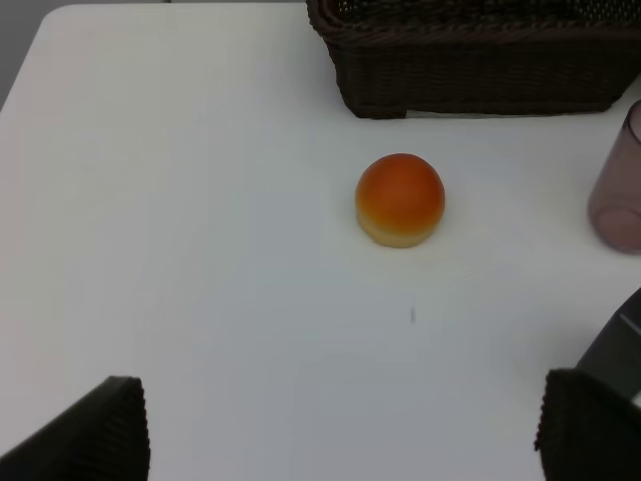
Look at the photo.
[request] What is the separation between the fingertips and the fruit at pixel (x=400, y=198)?
(a) 21.7 centimeters (b) 31.0 centimeters
[reply] (b)
[request] how far is the cup at pixel (x=616, y=191) in front of gripper along the direction its pointing
(a) 266.6 centimeters (b) 29.0 centimeters (c) 60.8 centimeters (d) 127.3 centimeters
[reply] (b)
[request] Can you see if the cup at pixel (x=616, y=191) is left of the fingertips?
(a) No (b) Yes
[reply] (a)
